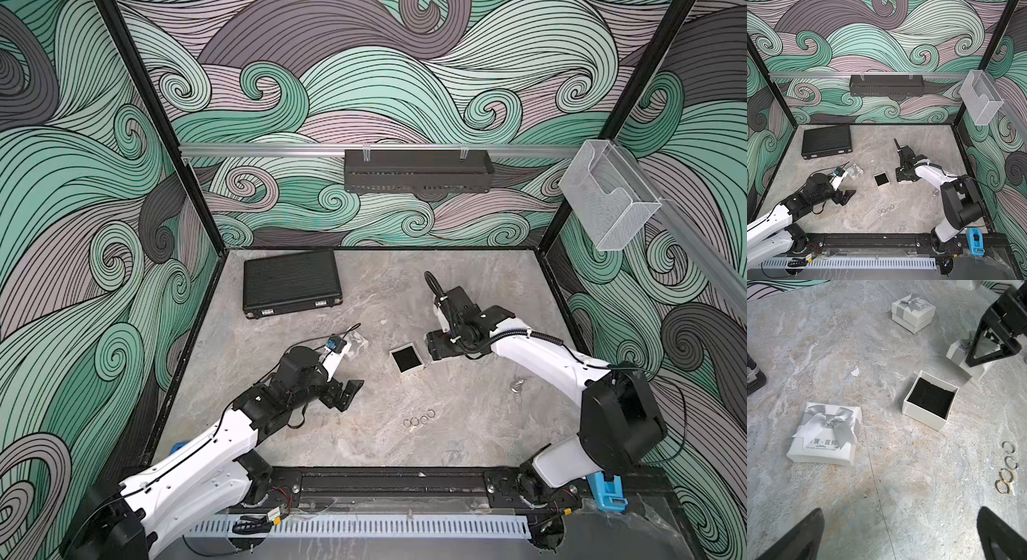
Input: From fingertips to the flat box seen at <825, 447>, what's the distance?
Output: around 13.7 cm
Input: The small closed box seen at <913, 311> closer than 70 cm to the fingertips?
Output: yes
